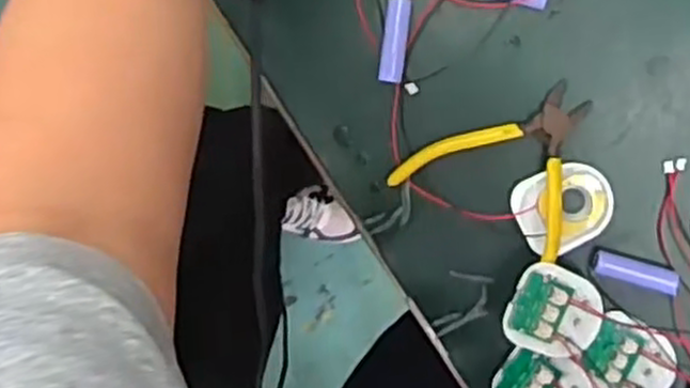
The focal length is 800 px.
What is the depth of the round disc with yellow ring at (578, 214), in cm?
47.7
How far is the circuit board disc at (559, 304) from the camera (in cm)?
45.6
